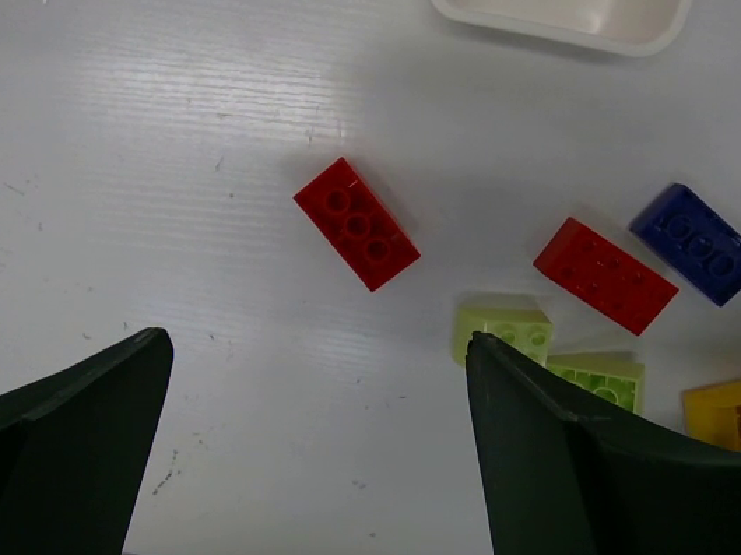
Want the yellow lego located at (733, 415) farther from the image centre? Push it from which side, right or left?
Left.
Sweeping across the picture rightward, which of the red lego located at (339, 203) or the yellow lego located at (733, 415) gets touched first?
The red lego.
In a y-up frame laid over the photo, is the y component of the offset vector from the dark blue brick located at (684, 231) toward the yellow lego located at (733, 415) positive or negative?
Negative.
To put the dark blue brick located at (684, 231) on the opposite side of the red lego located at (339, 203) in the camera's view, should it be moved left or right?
Left.
